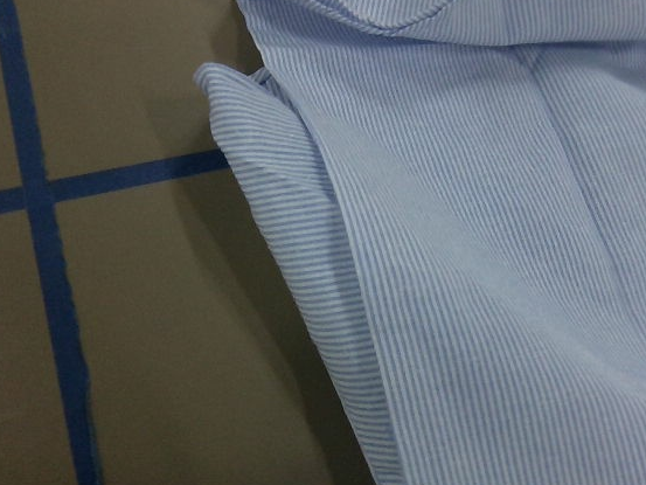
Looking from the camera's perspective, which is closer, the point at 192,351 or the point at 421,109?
the point at 192,351

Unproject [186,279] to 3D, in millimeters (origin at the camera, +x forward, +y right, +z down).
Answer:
(211, -52, 14)

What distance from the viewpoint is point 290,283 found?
7.89 inches

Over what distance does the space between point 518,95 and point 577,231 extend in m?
0.070

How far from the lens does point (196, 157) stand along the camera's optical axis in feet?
0.750

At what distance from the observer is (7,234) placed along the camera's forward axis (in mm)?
208

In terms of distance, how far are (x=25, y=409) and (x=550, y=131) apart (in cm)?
24.0

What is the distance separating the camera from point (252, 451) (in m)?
0.194

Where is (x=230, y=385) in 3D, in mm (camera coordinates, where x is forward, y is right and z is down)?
(201, -34, 52)

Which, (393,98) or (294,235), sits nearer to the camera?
(294,235)

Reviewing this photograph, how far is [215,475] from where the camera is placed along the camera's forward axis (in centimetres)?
19.1

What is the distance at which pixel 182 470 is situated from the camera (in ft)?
0.623

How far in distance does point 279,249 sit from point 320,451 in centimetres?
7.5

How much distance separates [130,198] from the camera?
0.718 feet

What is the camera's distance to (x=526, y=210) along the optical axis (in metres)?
0.230

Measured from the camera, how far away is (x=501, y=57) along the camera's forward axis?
0.256m

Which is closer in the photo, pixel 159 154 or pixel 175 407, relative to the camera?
pixel 175 407

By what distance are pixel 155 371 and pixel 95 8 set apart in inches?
6.53

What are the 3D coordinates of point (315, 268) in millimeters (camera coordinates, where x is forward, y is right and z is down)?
(196, -2, 9)

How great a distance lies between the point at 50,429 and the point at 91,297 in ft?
0.154

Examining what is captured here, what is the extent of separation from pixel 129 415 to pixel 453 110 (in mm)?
183
